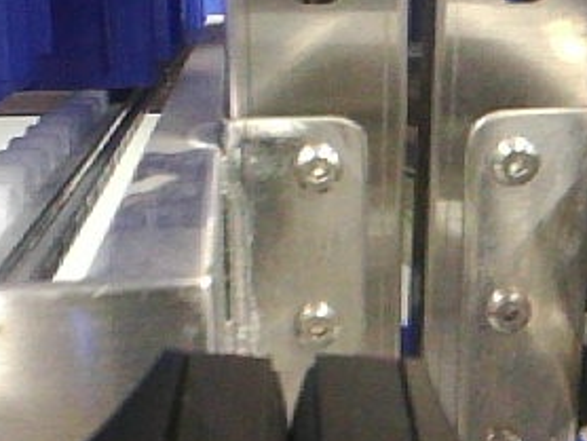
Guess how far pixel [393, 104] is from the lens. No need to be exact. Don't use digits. Twenty-nine centimetres.
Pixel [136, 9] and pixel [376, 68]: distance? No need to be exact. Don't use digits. Forty-six centimetres.
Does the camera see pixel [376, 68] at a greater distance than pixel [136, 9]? No.
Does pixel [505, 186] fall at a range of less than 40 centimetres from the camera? Yes.
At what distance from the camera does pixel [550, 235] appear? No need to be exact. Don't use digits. Thirty centimetres.
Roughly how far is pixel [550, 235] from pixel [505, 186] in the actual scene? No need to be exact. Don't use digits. Two centimetres.
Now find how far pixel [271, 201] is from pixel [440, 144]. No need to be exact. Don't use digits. Five centimetres.
